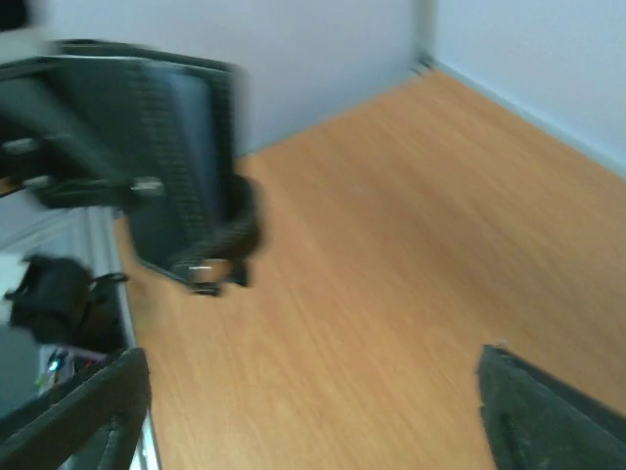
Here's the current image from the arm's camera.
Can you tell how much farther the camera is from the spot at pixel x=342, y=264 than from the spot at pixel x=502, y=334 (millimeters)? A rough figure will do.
Approx. 101 millimeters
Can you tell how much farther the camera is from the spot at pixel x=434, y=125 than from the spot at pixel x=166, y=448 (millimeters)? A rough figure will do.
Approx. 252 millimeters
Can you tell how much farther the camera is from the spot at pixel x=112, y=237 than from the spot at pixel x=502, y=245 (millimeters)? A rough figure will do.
Approx. 153 millimeters
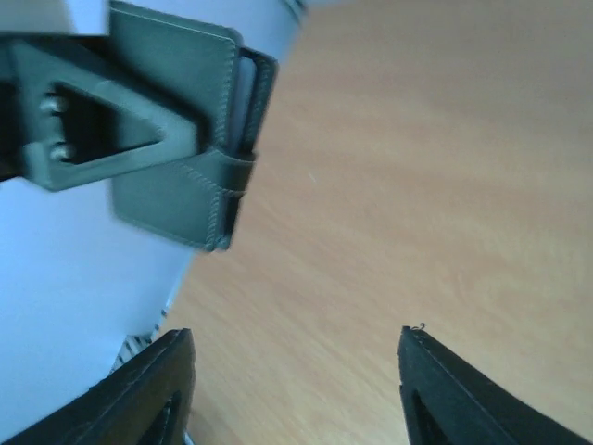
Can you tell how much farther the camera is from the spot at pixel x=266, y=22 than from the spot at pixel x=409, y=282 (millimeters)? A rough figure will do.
Approx. 340 millimeters
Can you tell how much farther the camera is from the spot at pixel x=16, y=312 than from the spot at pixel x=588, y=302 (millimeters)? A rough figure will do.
Approx. 305 millimeters
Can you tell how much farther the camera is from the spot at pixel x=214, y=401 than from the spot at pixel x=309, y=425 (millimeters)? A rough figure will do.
Approx. 110 millimeters
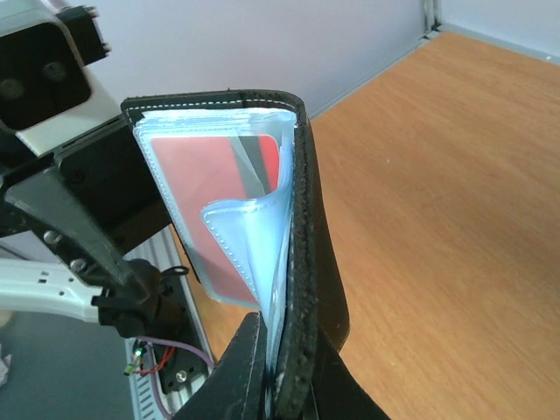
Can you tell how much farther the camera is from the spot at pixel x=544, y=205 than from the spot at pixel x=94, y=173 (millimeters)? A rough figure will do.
Approx. 254 millimeters
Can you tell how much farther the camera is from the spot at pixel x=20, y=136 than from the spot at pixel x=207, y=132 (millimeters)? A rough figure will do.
Approx. 50 millimeters
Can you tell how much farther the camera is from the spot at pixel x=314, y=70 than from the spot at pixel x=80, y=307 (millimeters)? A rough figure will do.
Approx. 322 millimeters
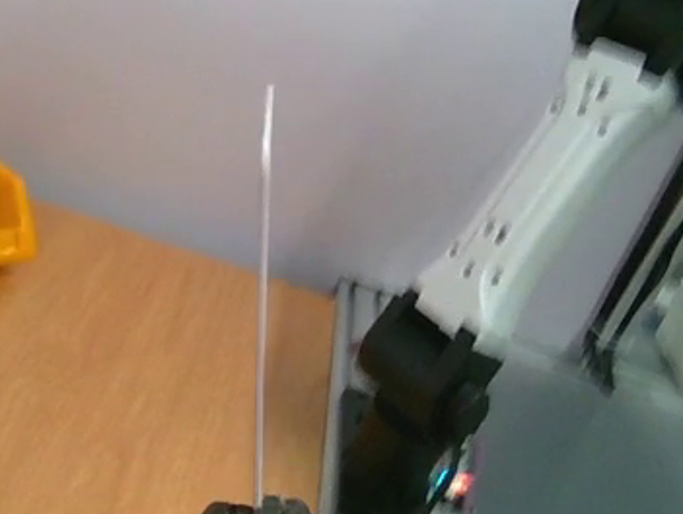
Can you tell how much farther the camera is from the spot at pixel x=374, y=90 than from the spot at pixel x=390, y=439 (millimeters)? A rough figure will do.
Approx. 227 millimeters
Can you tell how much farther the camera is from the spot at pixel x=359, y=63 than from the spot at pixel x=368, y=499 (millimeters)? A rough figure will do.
Approx. 203 millimeters
